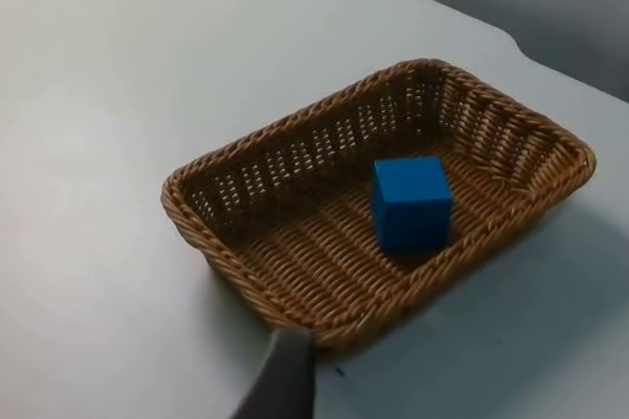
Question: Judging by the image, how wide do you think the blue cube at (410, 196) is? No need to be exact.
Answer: Around 6 cm.

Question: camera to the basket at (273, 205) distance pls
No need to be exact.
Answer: Around 60 cm.

